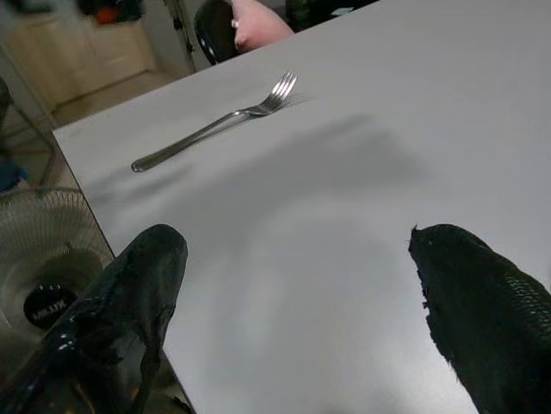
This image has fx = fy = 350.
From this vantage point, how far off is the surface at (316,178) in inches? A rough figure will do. roughly 13 inches
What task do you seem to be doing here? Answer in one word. Grasping
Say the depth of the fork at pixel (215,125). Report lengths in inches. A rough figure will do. roughly 16 inches
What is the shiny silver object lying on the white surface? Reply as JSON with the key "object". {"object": "fork"}
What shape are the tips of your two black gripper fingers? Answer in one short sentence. The tips of the gripper fingers are rounded.
